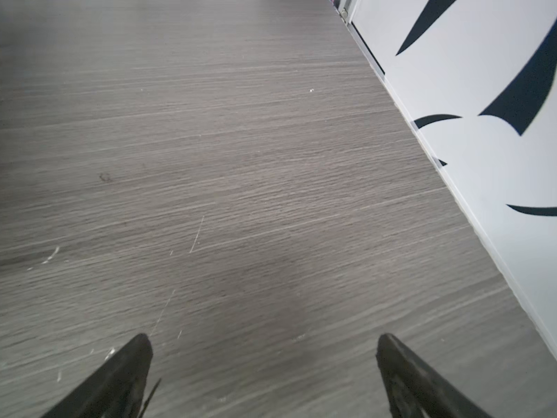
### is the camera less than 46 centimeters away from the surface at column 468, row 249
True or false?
True.

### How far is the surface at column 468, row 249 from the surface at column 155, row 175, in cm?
27.9

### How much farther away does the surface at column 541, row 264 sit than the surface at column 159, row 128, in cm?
3.4

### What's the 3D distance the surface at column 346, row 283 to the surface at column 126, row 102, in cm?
24.6

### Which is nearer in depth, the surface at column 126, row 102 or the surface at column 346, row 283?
surface at column 346, row 283

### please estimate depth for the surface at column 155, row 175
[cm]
18.8

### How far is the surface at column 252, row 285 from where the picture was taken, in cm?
16.5

